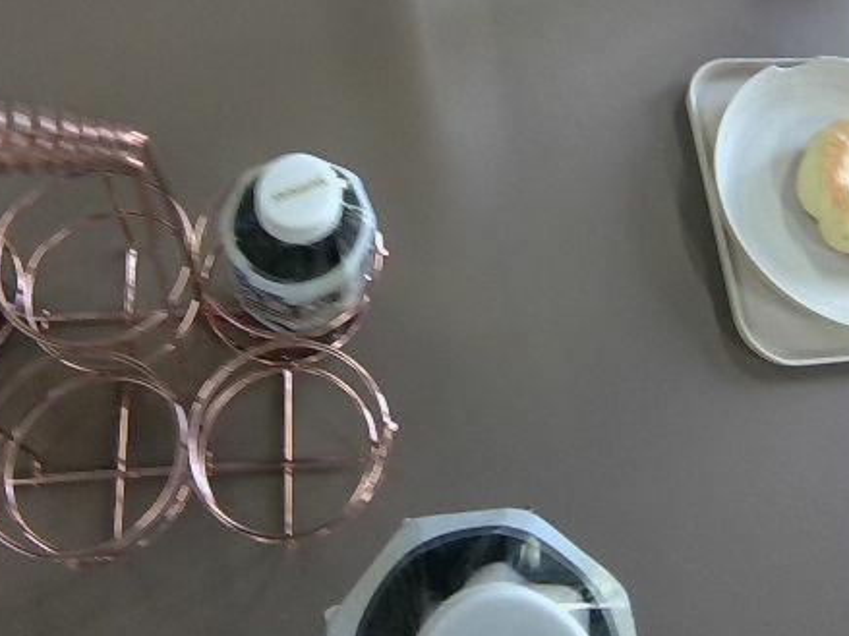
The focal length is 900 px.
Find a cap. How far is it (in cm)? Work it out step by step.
Location: (300, 194)
Endpoints: (299, 153), (299, 244)
Size in pixels = 244 - 153 = 91 px
True size ≈ 4.1 cm
Depth = focal length * true size / size in pixels = 900 * 4.1 / 91 = 40.5 cm
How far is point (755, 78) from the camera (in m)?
0.609
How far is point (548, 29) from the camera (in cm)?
61.6
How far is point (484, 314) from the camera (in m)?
0.538
